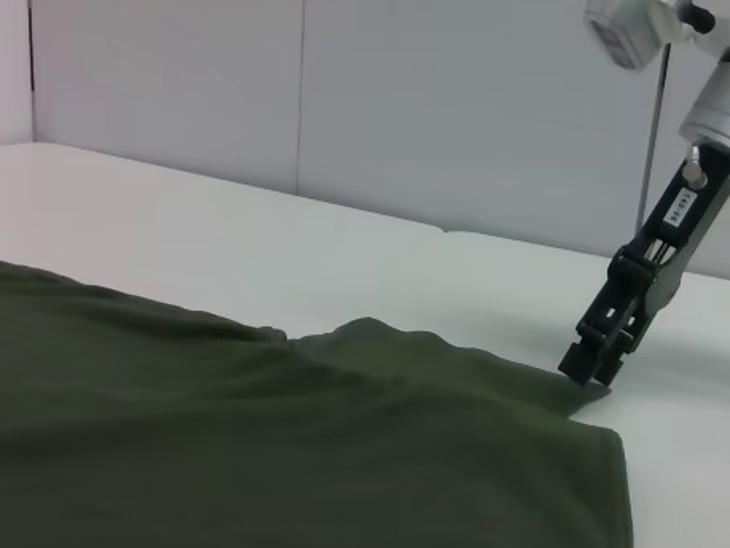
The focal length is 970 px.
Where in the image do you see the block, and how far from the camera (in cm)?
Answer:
no block in view
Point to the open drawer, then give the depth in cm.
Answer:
no open drawer visible
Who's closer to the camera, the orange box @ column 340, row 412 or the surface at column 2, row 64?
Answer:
not in the image
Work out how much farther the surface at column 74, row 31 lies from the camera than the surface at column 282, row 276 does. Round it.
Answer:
37cm
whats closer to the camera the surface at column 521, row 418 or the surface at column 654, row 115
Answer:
the surface at column 521, row 418
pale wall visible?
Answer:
yes
